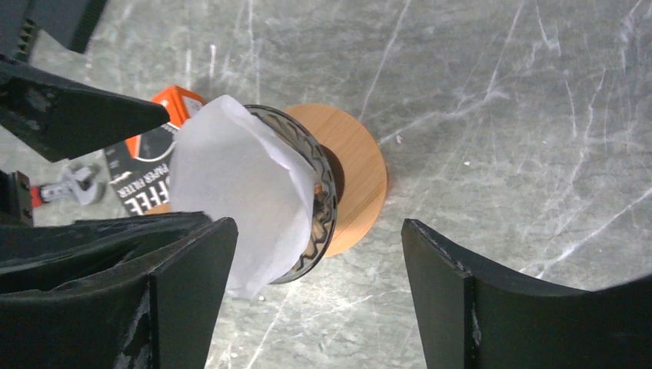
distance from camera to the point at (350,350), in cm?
40.2 cm

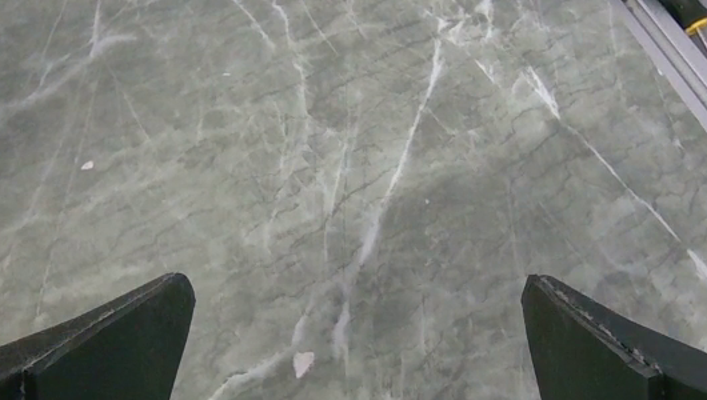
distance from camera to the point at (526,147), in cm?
25.2 cm

